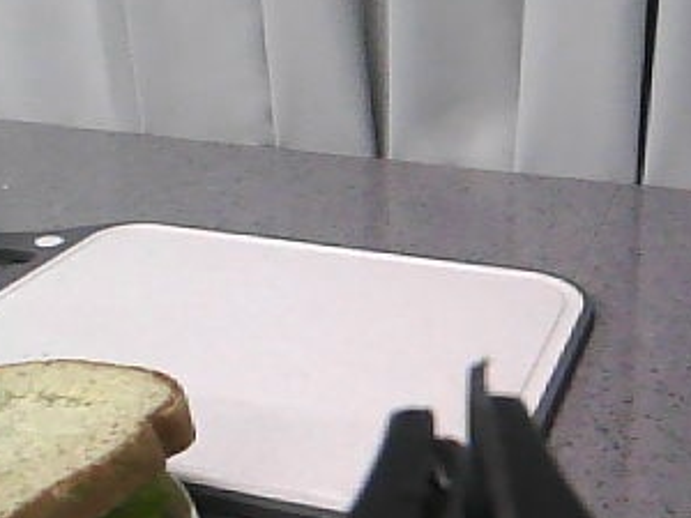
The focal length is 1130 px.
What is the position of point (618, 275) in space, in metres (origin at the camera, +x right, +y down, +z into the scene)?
(0.155, 0.009, 0.638)

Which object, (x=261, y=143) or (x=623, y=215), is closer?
(x=623, y=215)

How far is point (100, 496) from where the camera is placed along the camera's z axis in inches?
14.27

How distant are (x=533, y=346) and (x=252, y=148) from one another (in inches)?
15.15

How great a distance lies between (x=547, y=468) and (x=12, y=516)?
268 millimetres

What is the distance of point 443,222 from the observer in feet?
2.36

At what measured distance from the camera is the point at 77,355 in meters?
0.56

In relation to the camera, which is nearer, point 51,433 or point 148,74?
point 51,433

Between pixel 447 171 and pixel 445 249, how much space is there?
0.14 meters

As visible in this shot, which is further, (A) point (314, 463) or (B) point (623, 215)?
(B) point (623, 215)

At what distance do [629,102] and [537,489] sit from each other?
2.295 ft

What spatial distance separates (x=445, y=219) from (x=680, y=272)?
0.520 ft

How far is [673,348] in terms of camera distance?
0.56 m

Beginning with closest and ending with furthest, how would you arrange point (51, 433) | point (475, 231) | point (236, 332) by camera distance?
point (51, 433), point (236, 332), point (475, 231)

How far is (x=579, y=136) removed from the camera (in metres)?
0.78

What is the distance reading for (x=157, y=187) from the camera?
2.605 ft

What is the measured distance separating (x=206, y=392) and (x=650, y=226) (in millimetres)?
322

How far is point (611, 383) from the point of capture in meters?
0.53

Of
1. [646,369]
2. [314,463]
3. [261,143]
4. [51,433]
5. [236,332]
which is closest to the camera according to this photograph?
[51,433]

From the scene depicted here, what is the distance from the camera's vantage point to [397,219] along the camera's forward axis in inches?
28.62

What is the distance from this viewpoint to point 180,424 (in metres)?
0.40

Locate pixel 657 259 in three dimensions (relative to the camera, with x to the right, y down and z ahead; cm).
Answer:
(18.4, 0.0, 65.7)

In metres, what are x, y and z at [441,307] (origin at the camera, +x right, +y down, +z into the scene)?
(0.050, 0.025, 0.591)
